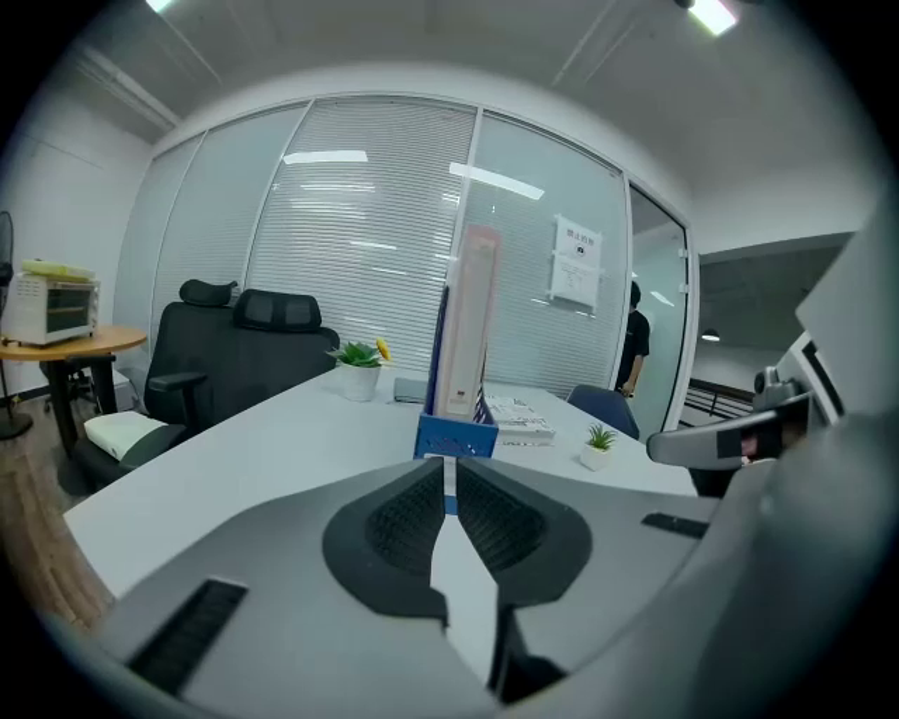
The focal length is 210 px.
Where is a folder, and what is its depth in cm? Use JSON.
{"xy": [475, 301], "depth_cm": 19.4}
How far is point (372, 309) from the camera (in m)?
0.927
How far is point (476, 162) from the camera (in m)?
0.885
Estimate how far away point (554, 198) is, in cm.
95.3
